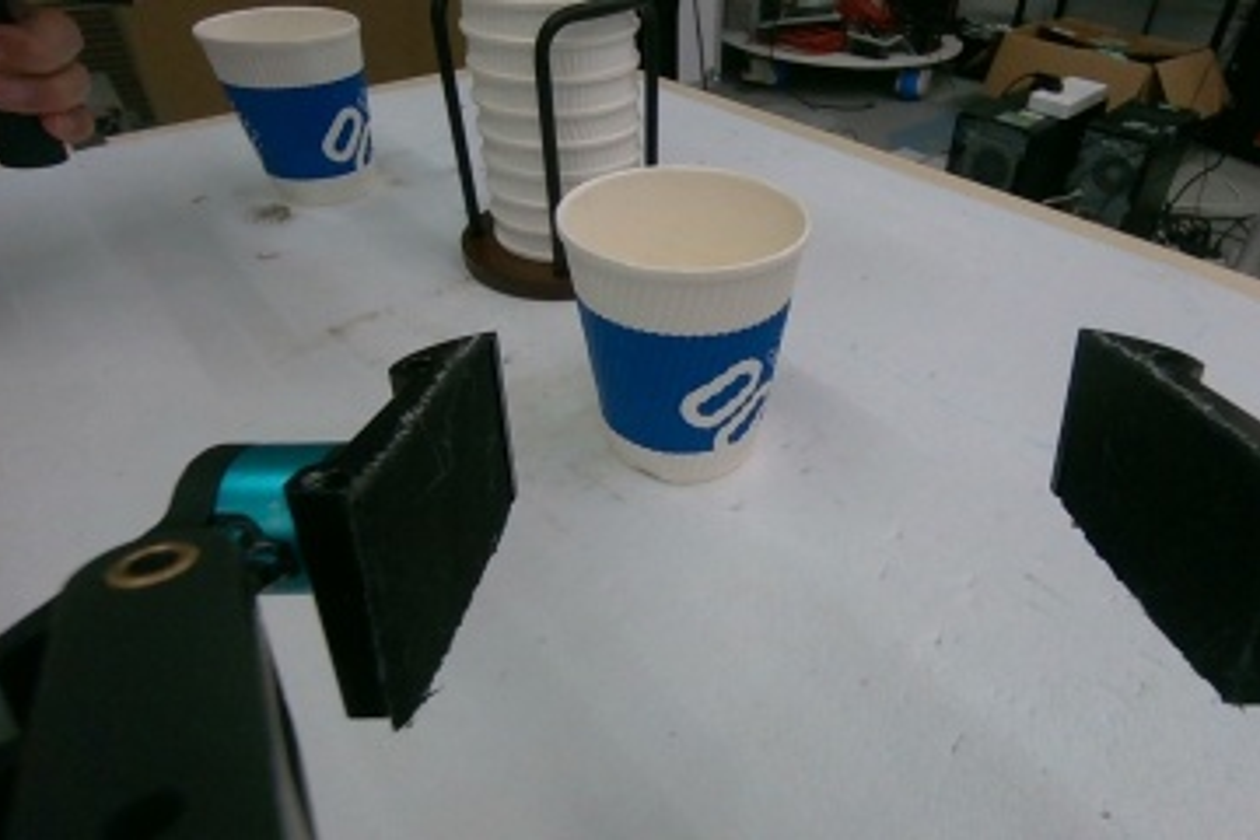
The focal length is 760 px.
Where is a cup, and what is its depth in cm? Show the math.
Location: (680, 236)
Endpoints: (625, 459), (695, 170)
Span in pixels = √((695 - 625)² + (459 - 170)²) = 297 px
Real span ≈ 10.4 cm
Distance = focal length · real span / span in pixels = 760 · 10.4 / 297 = 26.6 cm
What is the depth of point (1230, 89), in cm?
241.2
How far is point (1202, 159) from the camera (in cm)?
247.2
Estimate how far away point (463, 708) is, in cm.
20.4
